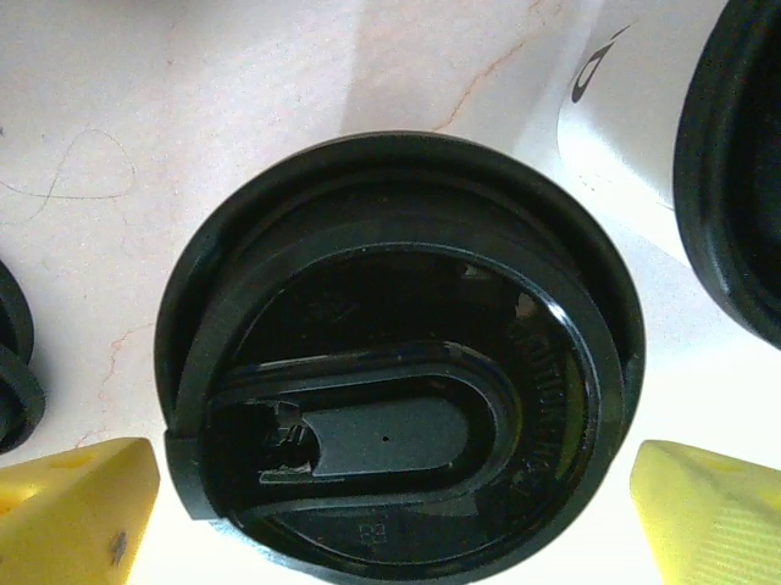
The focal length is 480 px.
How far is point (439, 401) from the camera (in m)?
0.076
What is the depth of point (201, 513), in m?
0.085
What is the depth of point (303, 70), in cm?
16.8
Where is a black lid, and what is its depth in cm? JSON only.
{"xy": [399, 350], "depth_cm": 7.6}
